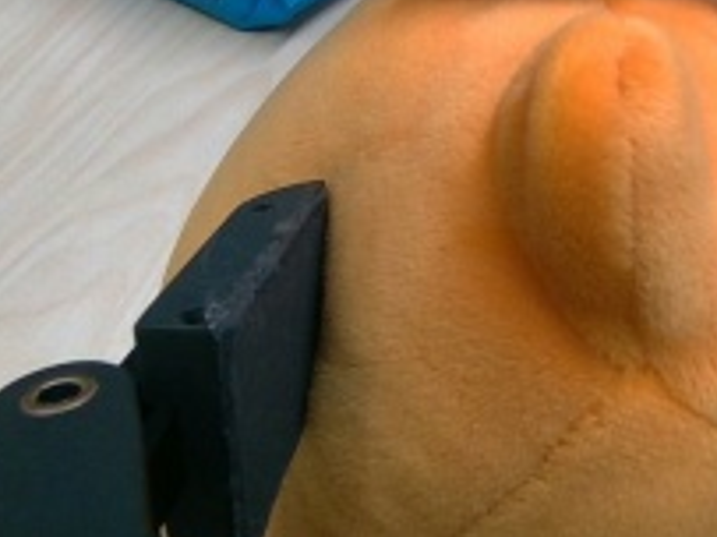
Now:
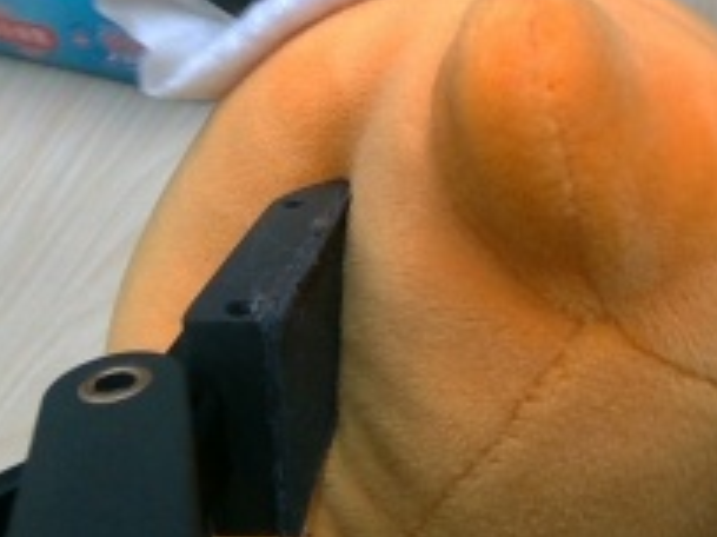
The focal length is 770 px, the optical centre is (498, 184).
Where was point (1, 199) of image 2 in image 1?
[4, 72]
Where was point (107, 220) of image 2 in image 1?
[126, 121]
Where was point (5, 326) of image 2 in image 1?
[5, 202]
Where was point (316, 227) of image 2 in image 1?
on the gripper
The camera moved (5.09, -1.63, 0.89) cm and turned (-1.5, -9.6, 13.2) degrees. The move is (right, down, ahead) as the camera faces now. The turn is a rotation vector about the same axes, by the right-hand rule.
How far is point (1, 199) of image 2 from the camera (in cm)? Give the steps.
Match in image 1: (4, 72)
Lens distortion: small
Corrected for the turn = (4, 72) rotated by (1.5, 9.6, -13.2) degrees = (155, 154)
Shift in x = 155 − 1 = 154 px
Pixels from centre = 155 − 498 = -343 px
Depth = (focal length × move right − pixels from centre × move ahead) ÷ shift = (770 × 5.09 − (-343) × 0.89) ÷ 154 = (3919.3 − (-305.27)) ÷ 154 = 4224.57 ÷ 154 = 27.4 cm
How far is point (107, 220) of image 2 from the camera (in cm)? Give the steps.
Match in image 1: (126, 121)
Lens distortion: small
Corrected for the turn = (126, 121) rotated by (1.5, 9.6, -13.2) degrees = (267, 173)
Shift in x = 267 − 107 = 160 px
Pixels from centre = 267 − 498 = -231 px
Depth = (focal length × move right − pixels from centre × move ahead) ÷ shift = (770 × 5.09 − (-231) × 0.89) ÷ 160 = (3919.3 − (-205.59)) ÷ 160 = 4124.89 ÷ 160 = 25.8 cm
